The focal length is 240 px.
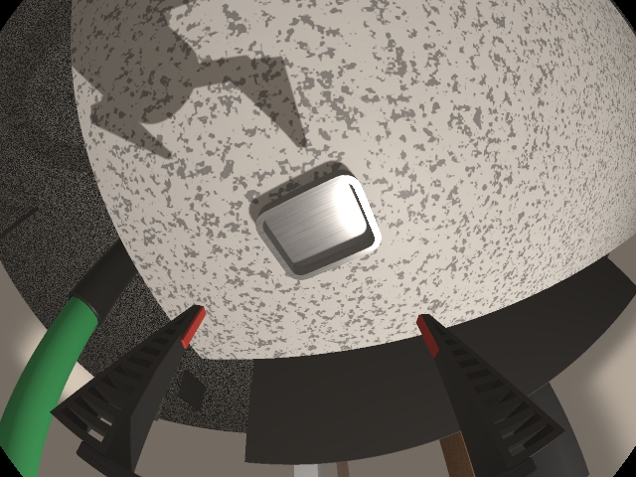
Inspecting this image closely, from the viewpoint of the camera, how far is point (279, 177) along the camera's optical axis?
0.671ft

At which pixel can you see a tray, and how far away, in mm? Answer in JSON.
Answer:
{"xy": [319, 226], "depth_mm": 229}

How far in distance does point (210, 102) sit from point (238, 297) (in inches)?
8.69

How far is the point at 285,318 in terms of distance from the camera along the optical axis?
30.1 centimetres

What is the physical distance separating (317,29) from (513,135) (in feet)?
0.76

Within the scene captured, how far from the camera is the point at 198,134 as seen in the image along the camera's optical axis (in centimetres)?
17.7

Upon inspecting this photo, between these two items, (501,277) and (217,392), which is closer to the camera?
(501,277)

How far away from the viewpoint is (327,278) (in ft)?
0.88

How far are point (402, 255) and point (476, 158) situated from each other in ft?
0.45

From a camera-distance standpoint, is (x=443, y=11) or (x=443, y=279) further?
(x=443, y=279)

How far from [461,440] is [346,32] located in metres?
1.38

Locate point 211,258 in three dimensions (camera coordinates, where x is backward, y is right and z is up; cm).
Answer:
(-24.5, -11.9, -2.3)

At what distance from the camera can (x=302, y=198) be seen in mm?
196

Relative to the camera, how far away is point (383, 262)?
0.26 meters

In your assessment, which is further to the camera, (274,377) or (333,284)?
(274,377)

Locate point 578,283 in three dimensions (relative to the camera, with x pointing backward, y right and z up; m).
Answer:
(-0.566, 1.154, -0.200)

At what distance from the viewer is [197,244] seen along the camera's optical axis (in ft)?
0.77

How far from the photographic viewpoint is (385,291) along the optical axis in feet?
0.94
